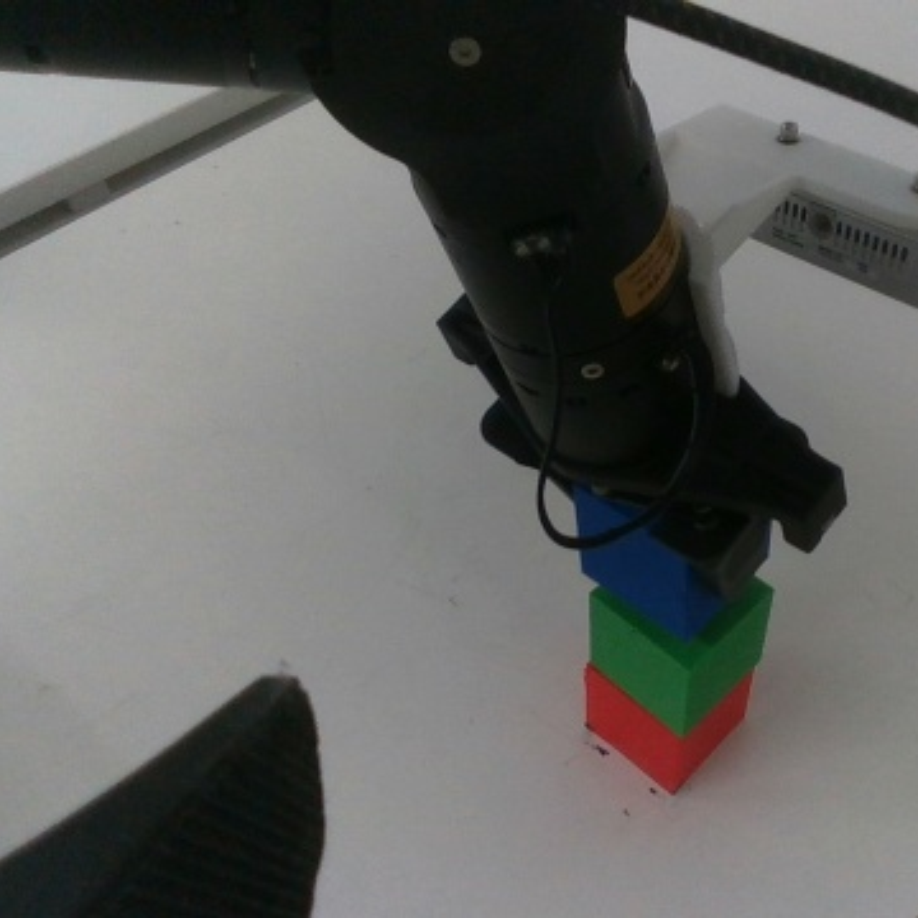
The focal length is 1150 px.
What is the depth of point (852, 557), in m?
0.561
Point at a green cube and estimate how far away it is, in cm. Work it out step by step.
Position in the image: (679, 674)
Edge pixels: (598, 665), (761, 655)
Size in the image = sqrt((761 - 598)**2 + (665 - 655)**2) = 163 px
Physical size ~ 6.4 cm
Depth = focal length * physical size / size in the image = 1150 * 6.4 / 163 = 45.2 cm
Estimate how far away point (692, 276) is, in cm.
28.5
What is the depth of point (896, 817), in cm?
47.8
